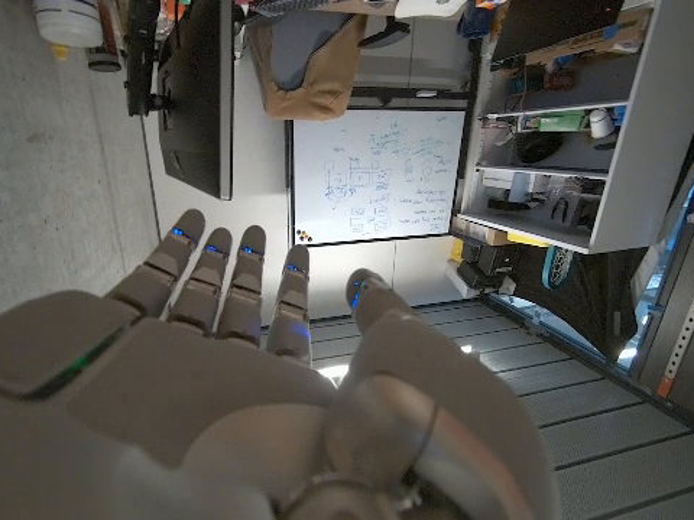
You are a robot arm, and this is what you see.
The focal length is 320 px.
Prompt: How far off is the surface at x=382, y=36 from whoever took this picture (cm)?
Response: 134.1 cm

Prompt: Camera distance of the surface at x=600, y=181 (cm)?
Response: 181.2 cm

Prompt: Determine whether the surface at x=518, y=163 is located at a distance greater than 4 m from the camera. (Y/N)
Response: N

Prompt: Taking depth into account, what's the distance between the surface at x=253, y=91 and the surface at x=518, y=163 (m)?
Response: 1.731 m

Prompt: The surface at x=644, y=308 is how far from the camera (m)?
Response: 1.944 m

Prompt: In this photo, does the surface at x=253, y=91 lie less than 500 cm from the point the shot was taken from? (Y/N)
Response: Y

